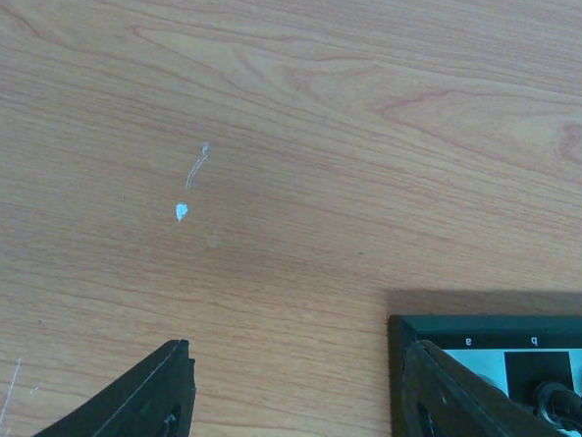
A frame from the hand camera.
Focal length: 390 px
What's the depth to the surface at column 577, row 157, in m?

It's about 0.21 meters away.

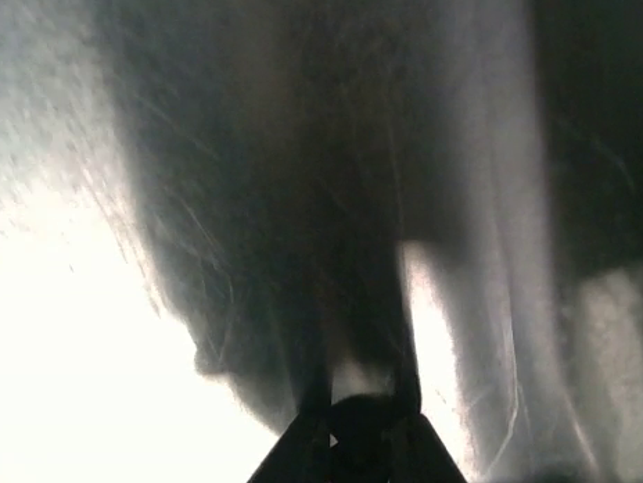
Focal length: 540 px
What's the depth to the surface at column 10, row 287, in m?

It's about 0.09 meters away.

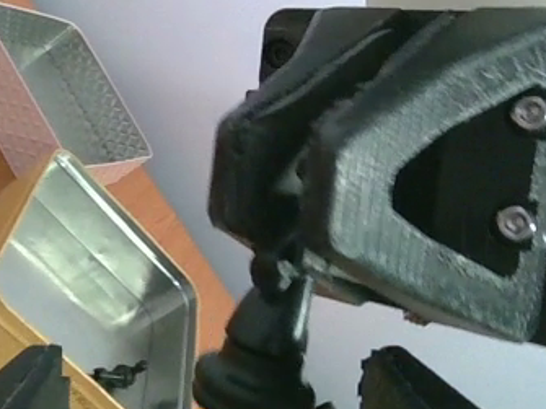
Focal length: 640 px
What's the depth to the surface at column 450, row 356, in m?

It's about 0.81 meters away.

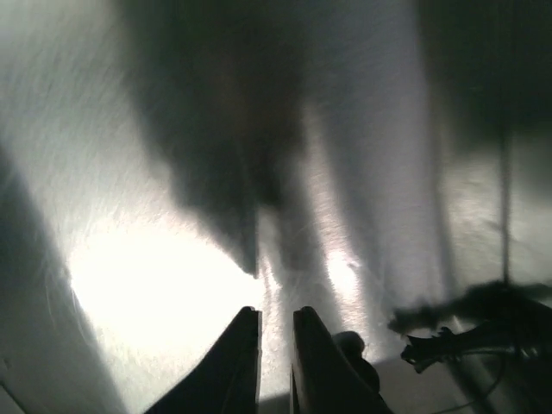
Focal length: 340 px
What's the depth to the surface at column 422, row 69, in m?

It's about 0.09 meters away.

